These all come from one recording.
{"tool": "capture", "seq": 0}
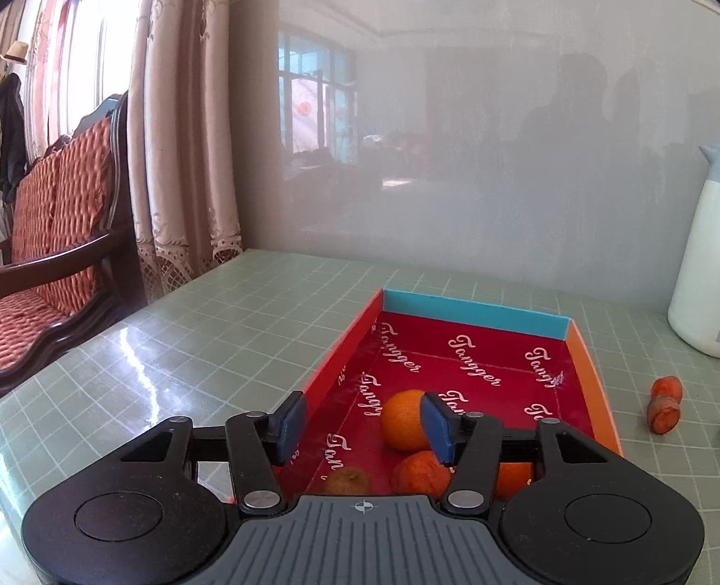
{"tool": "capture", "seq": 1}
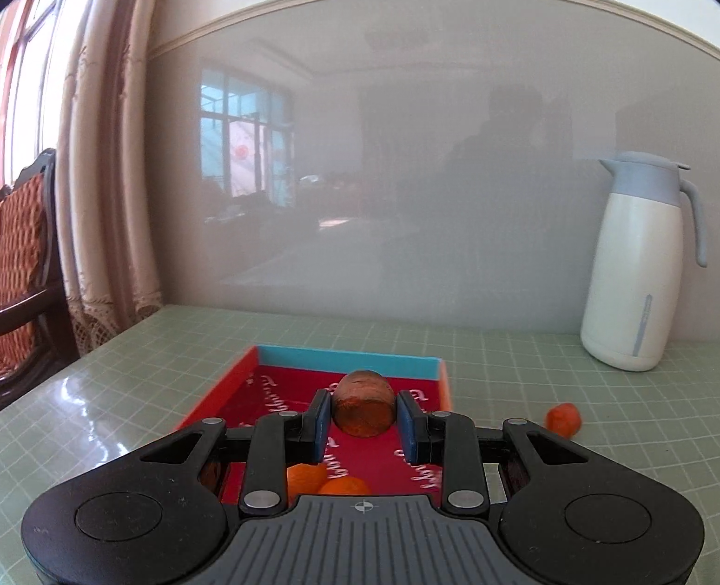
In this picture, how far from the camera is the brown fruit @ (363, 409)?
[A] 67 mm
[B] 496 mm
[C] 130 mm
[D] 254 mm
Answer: C
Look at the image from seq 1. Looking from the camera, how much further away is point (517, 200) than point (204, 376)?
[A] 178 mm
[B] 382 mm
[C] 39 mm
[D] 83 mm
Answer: D
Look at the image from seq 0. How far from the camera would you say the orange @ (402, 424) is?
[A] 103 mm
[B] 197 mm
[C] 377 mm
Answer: B
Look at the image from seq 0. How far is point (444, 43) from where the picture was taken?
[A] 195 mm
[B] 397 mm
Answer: B
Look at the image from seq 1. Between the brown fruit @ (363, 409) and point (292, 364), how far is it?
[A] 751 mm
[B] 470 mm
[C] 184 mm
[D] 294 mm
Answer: C
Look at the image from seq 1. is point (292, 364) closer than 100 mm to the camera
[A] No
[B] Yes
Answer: A
